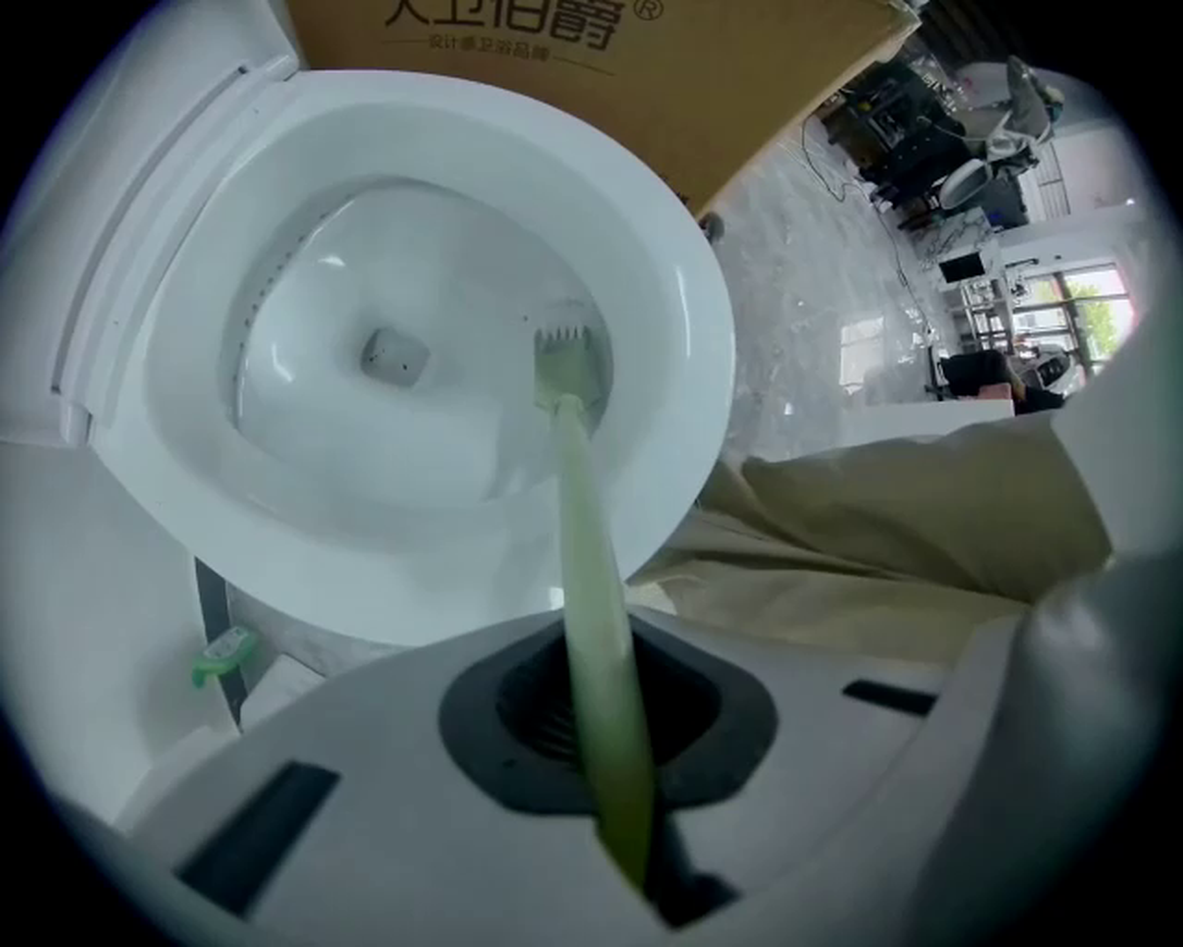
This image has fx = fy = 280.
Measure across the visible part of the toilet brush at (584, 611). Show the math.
Actual span: about 2.0 cm
Edge pixels: (563, 614), (624, 606)
Span in pixels = sqrt((624 - 563)^2 + (614 - 606)^2) = 62 px
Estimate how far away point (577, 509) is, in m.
0.111
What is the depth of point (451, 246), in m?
0.216
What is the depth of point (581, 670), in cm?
7.4
